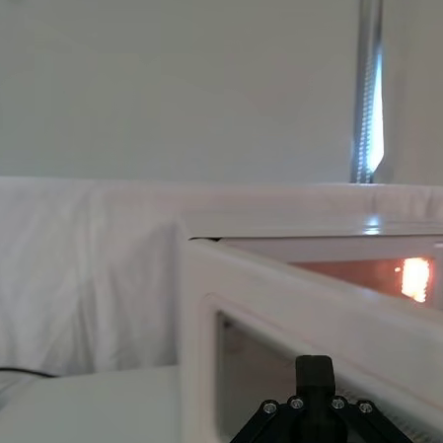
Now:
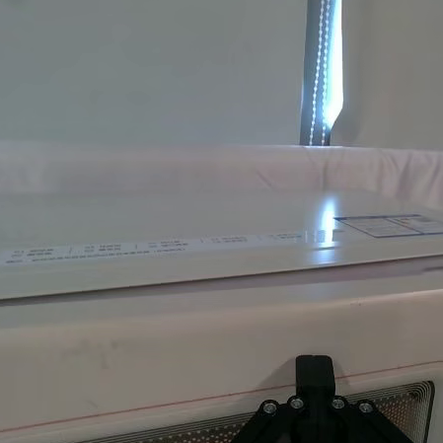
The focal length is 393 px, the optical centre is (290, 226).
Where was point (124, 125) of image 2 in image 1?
[228, 171]
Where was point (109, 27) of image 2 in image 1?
[222, 106]
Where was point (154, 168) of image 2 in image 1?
[266, 198]
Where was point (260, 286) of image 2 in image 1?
[359, 239]
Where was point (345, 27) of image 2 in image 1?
[383, 98]
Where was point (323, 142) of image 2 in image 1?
[367, 181]
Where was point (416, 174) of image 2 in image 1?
[438, 202]
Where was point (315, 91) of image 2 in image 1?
[361, 145]
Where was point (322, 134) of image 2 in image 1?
[366, 176]
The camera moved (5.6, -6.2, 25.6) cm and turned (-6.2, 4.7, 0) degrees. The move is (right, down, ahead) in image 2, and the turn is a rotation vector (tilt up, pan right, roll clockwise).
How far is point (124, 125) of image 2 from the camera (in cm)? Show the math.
Match in image 1: (228, 171)
Lens distortion: small
With the camera's turn undone = (228, 171) rotated by (6.2, -4.7, 0) degrees = (193, 125)
Disparity in x = 193 - 124 = 69 px
Pixels from centre = 193 - 290 = -97 px
Depth = (focal length · move right - pixels from centre · move ahead) / disparity = (393 · 5.6 - (-97) · 25.6) / 69 = (2200.8 - (-2483.2)) / 69 = 4684 / 69 = 67.9 cm
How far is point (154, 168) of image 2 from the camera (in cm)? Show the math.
Match in image 1: (266, 198)
Lens distortion: small
With the camera's turn undone = (266, 198) rotated by (6.2, -4.7, 0) degrees = (233, 154)
Disparity in x = 233 - 154 = 79 px
Pixels from centre = 233 - 290 = -57 px
Depth = (focal length · move right - pixels from centre · move ahead) / disparity = (393 · 5.6 - (-57) · 25.6) / 79 = (2200.8 - (-1459.2)) / 79 = 3660 / 79 = 46.3 cm
